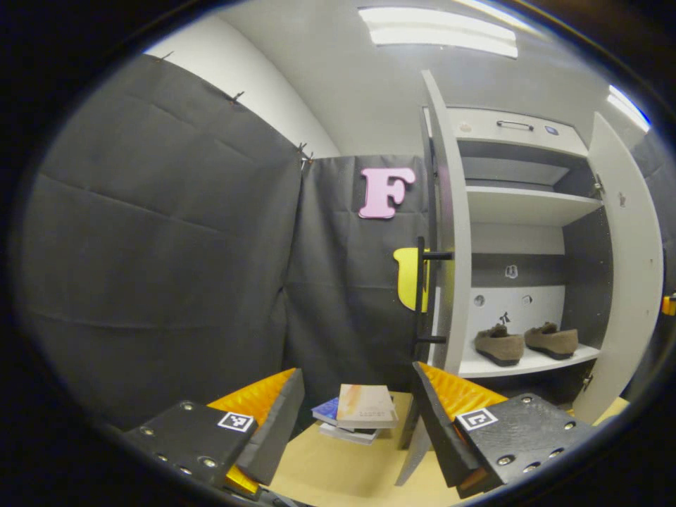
[request] Estimate the distance between the camera and pixel x=446, y=120.
A. 90.5 cm
B. 10.8 cm
C. 44.6 cm
D. 22.0 cm
[reply] D
[request] How far is pixel x=265, y=310 located from pixel x=332, y=151?
A. 296.3 cm
B. 79.4 cm
C. 123.1 cm
D. 191.0 cm
[reply] A
[request] Depth reading at pixel x=170, y=199?
A. 145.9 cm
B. 61.9 cm
C. 40.3 cm
D. 95.1 cm
[reply] B
